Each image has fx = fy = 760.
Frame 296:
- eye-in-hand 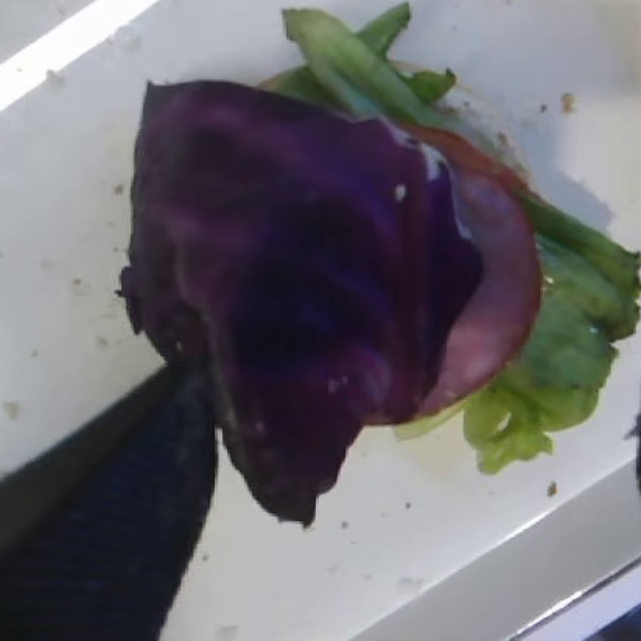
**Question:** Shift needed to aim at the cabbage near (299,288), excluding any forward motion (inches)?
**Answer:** left by 0.9 inches; up by 0.4 inches

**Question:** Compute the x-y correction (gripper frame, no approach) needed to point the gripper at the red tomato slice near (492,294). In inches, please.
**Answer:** right by 0.5 inches; up by 0.2 inches

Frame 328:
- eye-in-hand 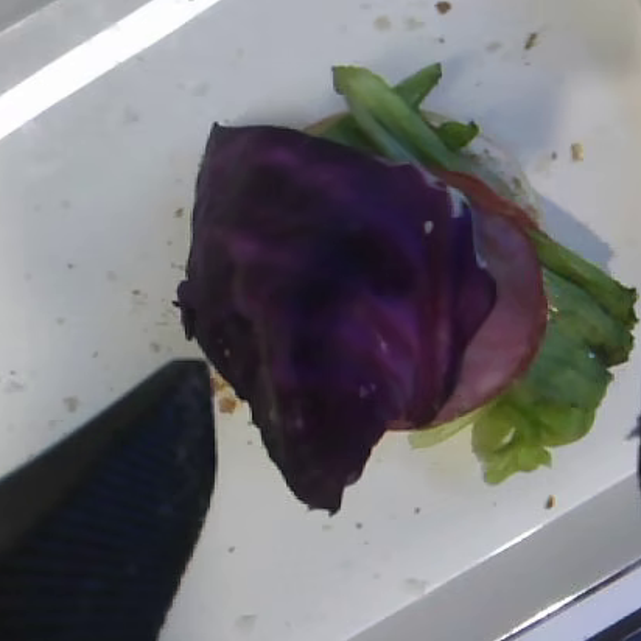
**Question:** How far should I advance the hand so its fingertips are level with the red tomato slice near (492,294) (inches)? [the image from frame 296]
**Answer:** 1.3 inches

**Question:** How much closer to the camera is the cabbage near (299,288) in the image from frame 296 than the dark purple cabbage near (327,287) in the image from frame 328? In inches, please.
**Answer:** 0.9 inches

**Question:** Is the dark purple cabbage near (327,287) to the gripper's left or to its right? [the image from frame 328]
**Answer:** left

